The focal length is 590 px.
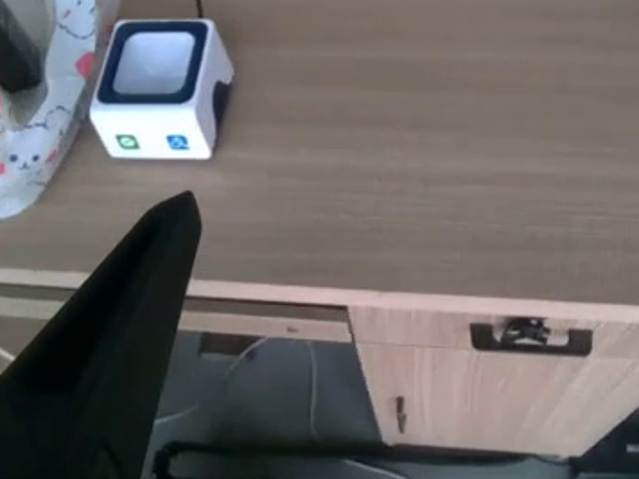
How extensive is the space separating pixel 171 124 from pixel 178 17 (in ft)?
0.671

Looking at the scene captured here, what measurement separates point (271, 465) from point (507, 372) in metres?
0.606

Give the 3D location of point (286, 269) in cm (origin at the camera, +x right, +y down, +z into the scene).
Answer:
(-2.5, 2.4, 46.5)

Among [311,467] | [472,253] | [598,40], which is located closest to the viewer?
[472,253]

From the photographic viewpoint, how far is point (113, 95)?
513 mm

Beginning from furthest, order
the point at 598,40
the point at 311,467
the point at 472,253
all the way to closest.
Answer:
the point at 311,467 → the point at 598,40 → the point at 472,253

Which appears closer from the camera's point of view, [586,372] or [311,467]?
[586,372]

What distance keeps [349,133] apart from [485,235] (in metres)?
0.159

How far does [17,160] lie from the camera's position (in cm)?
48.9

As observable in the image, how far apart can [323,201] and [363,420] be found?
2.295 feet

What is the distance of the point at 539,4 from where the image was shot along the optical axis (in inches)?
23.39

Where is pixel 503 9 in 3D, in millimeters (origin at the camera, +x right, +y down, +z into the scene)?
(193, -241, 596)

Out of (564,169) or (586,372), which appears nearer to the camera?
(564,169)

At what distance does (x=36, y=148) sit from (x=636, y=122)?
0.511 meters

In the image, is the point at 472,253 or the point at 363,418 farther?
the point at 363,418

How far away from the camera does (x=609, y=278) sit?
426mm

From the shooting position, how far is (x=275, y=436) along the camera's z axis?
109.4 cm

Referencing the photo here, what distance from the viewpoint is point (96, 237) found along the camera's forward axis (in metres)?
0.507

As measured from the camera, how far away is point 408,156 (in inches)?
20.04

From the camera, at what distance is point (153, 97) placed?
507mm

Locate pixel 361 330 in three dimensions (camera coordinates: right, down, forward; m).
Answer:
(0.041, 0.087, 0.556)

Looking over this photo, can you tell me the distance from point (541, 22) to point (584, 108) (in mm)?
123

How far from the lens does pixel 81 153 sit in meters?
0.561
